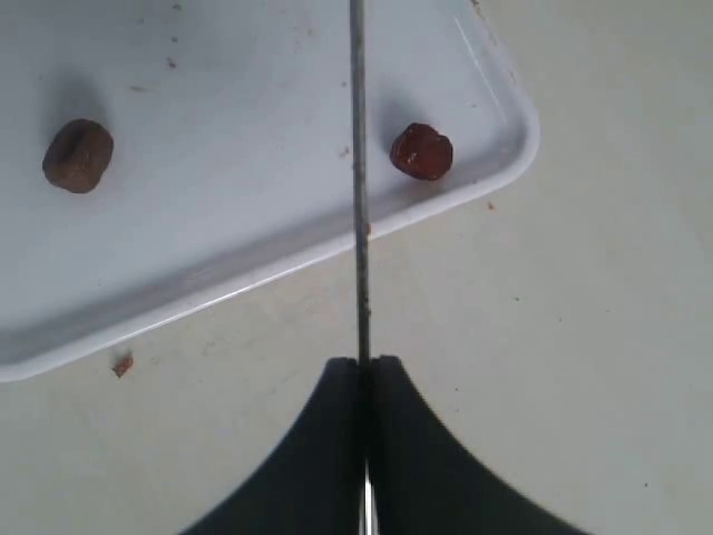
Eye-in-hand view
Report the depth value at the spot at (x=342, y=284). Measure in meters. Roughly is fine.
The spot at (x=342, y=284) sits about 0.23m away.

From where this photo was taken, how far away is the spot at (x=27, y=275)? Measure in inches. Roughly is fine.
Close to 8in.

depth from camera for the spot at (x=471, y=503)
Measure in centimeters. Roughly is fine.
7cm, roughly.

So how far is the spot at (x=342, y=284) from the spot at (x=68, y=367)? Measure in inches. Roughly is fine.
Roughly 4in.

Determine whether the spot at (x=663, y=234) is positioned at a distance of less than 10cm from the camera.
no

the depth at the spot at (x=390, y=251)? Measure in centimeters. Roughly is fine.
Approximately 24cm.

